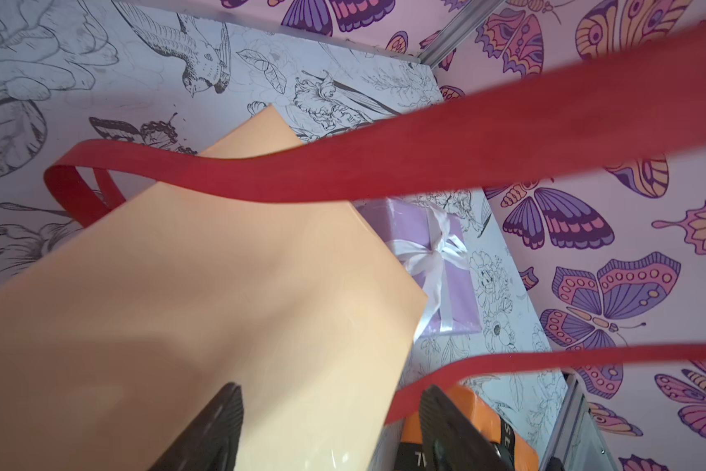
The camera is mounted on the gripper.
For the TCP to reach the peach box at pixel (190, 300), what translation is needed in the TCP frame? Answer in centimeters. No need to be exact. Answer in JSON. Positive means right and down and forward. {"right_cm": -6, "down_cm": -2, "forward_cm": 3}
